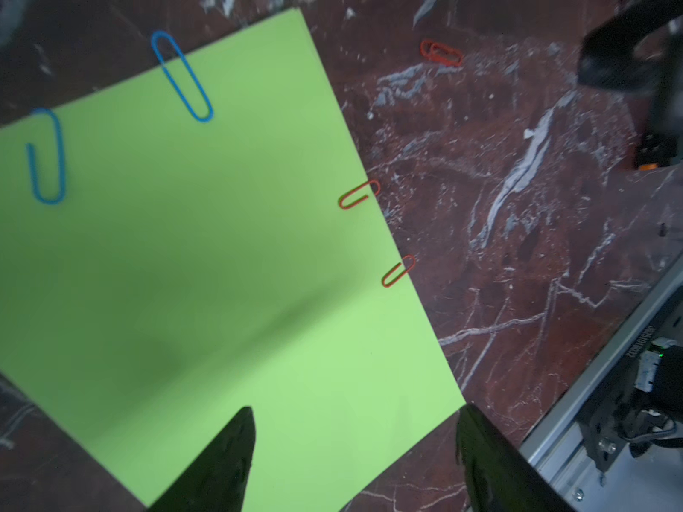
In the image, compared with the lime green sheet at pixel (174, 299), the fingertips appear lower.
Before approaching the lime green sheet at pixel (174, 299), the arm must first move 7.4 centimeters to the left and 2.0 centimeters up.
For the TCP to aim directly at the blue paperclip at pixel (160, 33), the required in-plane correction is 7.2 centimeters to the left and 10.8 centimeters up.
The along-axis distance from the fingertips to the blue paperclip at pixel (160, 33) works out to 6.5 centimeters.
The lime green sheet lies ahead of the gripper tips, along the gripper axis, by 3.4 centimeters.
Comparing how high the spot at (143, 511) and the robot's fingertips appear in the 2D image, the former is lower.
